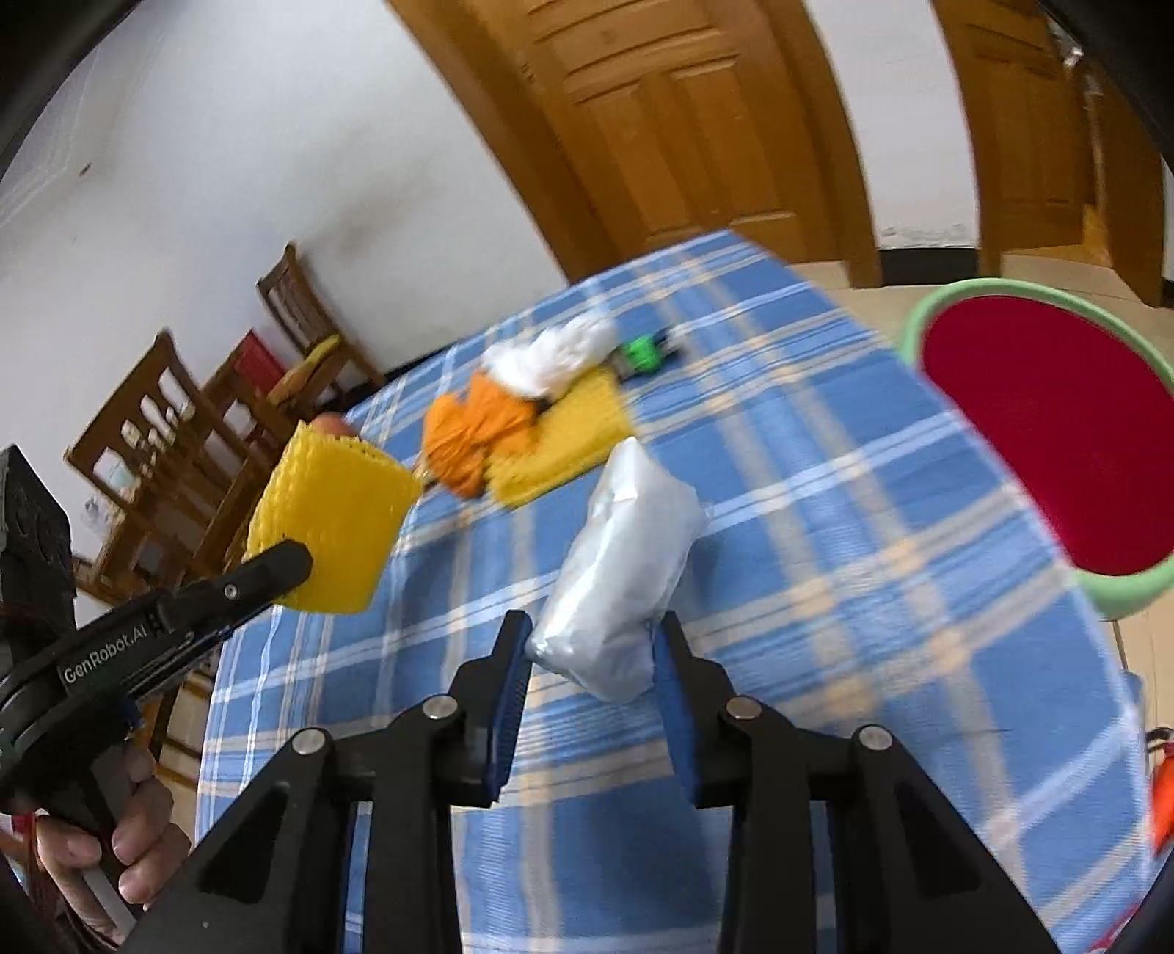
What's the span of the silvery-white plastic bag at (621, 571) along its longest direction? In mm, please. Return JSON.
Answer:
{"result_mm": 63}
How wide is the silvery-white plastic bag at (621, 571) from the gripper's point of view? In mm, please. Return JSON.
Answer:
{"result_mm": 31}
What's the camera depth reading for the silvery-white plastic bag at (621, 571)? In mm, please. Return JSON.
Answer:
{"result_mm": 114}
